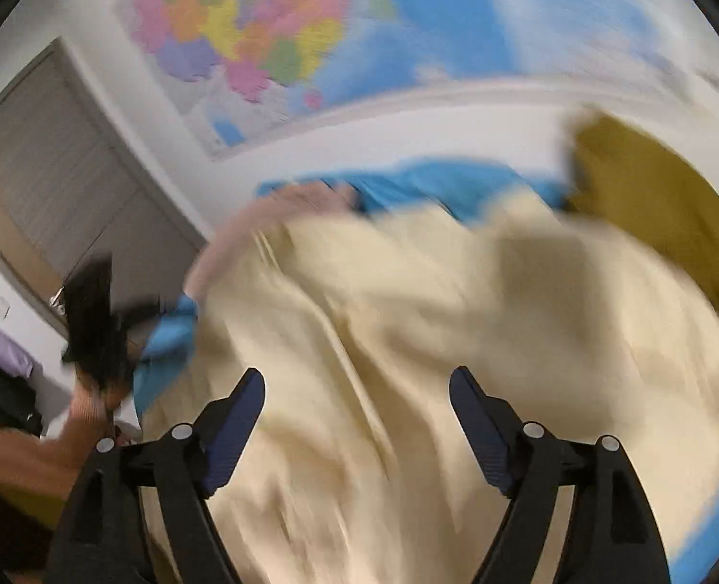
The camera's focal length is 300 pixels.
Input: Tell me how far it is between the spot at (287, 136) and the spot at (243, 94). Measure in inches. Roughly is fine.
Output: 5
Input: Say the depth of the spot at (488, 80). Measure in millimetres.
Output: 197
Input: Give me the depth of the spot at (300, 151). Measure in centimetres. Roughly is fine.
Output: 46
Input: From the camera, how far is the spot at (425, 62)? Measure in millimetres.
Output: 217
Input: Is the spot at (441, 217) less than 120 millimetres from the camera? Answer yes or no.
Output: no
